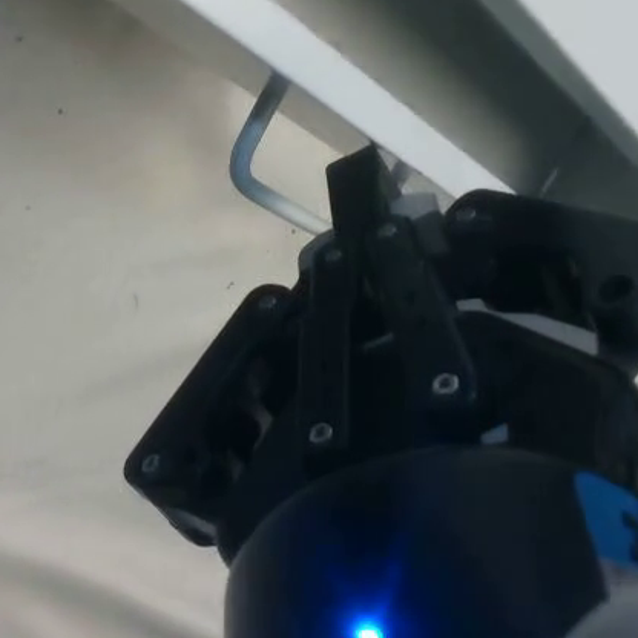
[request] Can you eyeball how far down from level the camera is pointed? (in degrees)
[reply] 42
